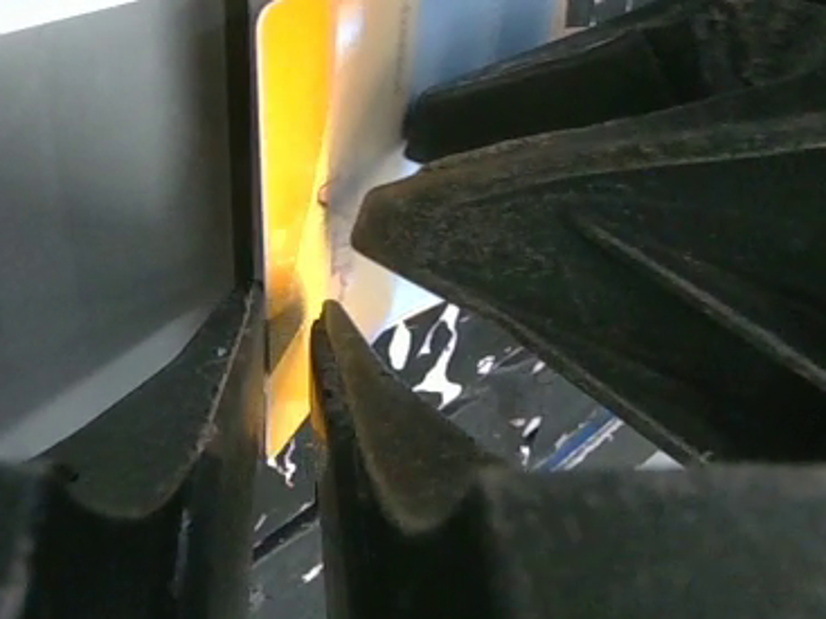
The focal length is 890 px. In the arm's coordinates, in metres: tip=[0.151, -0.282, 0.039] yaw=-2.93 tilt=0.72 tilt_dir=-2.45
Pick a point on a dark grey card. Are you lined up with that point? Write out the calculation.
Dark grey card: pixel (79, 142)
Spot straight below the gripper: (274, 302)
Error right in the image ≈ -0.025 m
Error up in the image ≈ 0.032 m
Image right, in the arm's axes = (cos(yaw), sin(yaw)) = (cos(-2.93), sin(-2.93)) = (-0.978, -0.210)
Image up, in the arm's axes = (-sin(yaw), cos(yaw)) = (0.210, -0.978)
Move = error right × image right + error up × image up = -0.025 × (-0.978, -0.210) + 0.032 × (0.210, -0.978) = (0.031, -0.026) m
New position = tip + move = (0.151, -0.282) + (0.031, -0.026) = (0.182, -0.308) m
Length of the move = √(0.031² + (-0.026)²) = 0.040 m
Lined up (within 0.02 m)? 0.040 ≥ 0.02, so no
